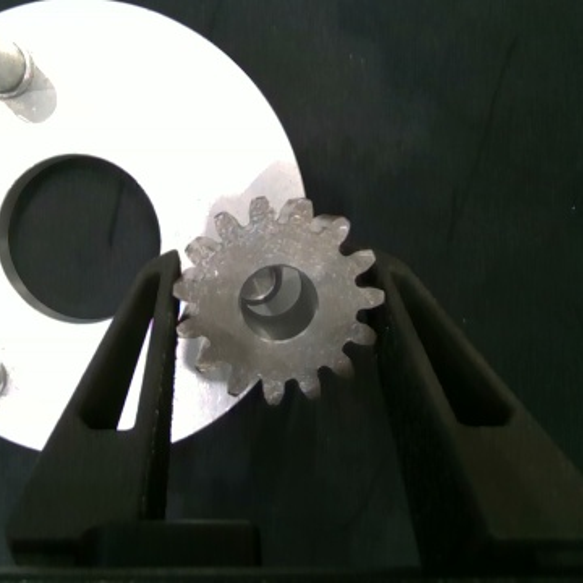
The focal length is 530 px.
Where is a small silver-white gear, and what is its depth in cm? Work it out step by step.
Pixel: (243, 300)
Opposite edges: (258, 379), (301, 199)
Span in the image = √((301 − 258)² + (379 − 199)²) = 185 px
Actual span ≈ 3.6 cm
Distance = focal length × actual span ÷ span in the image = 530 × 3.6 ÷ 185 = 10.3 cm
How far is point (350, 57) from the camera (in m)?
0.151
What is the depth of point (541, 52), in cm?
14.7
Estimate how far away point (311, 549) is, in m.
0.174
